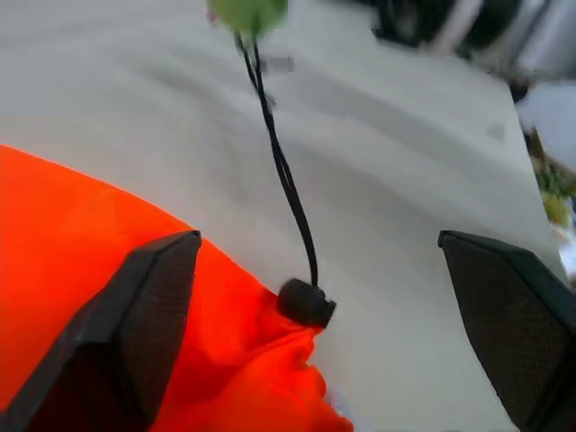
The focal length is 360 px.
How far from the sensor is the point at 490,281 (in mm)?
78

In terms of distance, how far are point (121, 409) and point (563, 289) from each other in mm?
85

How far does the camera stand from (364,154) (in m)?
0.267

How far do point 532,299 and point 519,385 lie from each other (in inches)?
0.70

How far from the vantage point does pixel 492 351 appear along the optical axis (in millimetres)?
77

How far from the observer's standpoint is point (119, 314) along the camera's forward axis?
0.061m

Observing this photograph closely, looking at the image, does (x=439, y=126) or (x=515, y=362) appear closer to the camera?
(x=515, y=362)

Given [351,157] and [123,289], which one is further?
[351,157]

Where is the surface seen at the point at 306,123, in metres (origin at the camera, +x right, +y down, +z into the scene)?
(0.015, -0.070, 0.264)

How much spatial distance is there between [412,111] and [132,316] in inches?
14.41

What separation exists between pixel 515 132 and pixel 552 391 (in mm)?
481

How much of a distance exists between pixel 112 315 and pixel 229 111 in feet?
0.656

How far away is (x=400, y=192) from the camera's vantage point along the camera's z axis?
0.248m

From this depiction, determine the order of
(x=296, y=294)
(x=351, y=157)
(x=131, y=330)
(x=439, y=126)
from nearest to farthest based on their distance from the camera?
(x=131, y=330) → (x=296, y=294) → (x=351, y=157) → (x=439, y=126)

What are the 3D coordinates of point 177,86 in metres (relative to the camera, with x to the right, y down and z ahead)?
(-0.074, -0.089, 0.239)

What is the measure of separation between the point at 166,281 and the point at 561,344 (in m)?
0.075

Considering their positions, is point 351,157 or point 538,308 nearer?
point 538,308

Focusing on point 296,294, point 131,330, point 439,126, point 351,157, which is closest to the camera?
point 131,330

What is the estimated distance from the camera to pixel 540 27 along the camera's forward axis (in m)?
0.182

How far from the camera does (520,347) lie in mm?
68

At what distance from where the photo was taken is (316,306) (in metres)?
0.128

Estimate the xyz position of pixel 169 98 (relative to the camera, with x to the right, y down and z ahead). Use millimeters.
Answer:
(-75, -77, 226)

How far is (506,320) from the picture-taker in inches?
2.85
